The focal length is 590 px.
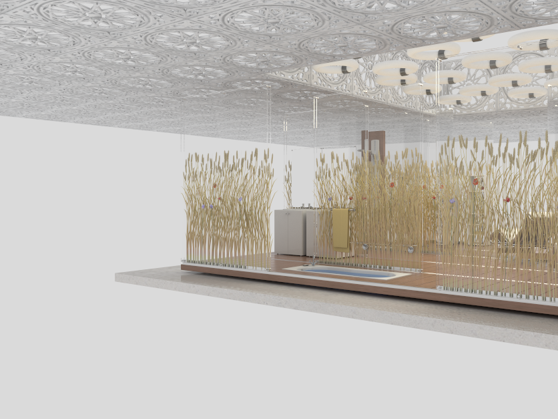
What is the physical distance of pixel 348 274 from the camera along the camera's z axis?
8.25 m

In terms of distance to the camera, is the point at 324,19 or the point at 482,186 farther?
the point at 482,186

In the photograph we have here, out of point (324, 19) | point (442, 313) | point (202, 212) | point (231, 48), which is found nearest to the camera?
point (324, 19)

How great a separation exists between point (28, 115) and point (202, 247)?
20.4 feet

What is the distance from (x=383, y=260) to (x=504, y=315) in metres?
2.55

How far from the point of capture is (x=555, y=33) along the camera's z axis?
7224 millimetres

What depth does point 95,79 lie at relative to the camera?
8.79 m

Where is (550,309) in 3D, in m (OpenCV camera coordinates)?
(2.70, 1.00, 5.91)

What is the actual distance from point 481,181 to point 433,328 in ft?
5.39

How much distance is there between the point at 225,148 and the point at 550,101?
14.9ft

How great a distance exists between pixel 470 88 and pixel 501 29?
26.4 inches

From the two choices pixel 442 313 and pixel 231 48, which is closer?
pixel 442 313

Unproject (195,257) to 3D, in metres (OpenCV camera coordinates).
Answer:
(-1.30, 0.74, 9.18)

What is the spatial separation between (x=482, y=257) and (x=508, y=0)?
2.62 meters

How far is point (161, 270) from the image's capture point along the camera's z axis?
31.9ft

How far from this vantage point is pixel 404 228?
8274 mm

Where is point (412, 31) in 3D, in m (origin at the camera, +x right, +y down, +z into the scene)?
(1.42, -1.89, 6.23)

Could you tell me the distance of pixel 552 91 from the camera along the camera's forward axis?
583 centimetres

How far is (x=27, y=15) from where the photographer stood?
18.5 feet

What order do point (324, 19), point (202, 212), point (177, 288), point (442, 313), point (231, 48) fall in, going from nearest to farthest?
point (324, 19) < point (442, 313) < point (231, 48) < point (177, 288) < point (202, 212)

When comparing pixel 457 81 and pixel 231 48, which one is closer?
pixel 457 81

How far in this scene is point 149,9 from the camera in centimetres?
547

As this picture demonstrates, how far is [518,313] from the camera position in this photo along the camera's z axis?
6.17m
